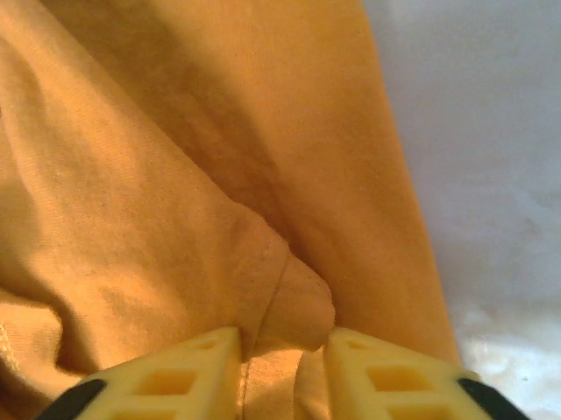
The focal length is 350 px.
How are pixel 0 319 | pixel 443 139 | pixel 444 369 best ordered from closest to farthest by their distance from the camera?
pixel 444 369 < pixel 443 139 < pixel 0 319

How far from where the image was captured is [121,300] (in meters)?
0.108

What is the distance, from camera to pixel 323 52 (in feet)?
0.293

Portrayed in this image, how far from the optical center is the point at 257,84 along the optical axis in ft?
0.310

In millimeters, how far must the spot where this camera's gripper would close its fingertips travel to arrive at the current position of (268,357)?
10

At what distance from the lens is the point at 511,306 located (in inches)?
3.67

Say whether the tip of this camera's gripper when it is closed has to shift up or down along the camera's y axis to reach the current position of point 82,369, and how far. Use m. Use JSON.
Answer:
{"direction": "down", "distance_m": 0.018}

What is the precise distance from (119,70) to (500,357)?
138mm

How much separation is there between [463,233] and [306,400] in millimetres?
70

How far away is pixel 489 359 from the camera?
3.84 inches

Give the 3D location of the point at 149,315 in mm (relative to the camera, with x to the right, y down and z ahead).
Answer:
(-41, 32, 107)

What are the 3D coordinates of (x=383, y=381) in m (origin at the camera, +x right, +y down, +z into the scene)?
(0.021, 0.035, 0.071)

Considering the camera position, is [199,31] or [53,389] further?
[53,389]

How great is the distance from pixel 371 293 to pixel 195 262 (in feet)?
0.171

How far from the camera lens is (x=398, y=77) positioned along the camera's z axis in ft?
0.287

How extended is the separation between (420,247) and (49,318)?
0.119 m

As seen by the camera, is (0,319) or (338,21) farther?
(0,319)

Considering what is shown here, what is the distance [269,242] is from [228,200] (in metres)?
0.017

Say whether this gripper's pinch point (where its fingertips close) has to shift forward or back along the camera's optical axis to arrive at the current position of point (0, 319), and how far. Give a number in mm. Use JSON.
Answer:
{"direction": "forward", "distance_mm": 20}

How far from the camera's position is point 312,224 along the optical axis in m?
0.100

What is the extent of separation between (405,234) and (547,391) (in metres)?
0.060

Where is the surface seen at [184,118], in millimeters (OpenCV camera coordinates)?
(-29, -28, 102)

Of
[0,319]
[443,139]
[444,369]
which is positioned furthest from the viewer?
[0,319]

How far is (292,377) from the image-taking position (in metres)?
0.103

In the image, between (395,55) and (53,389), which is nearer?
(395,55)

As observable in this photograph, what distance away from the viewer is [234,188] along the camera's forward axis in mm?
104

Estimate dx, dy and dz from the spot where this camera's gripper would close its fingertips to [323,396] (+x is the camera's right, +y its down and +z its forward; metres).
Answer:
(0.013, 0.023, 0.015)
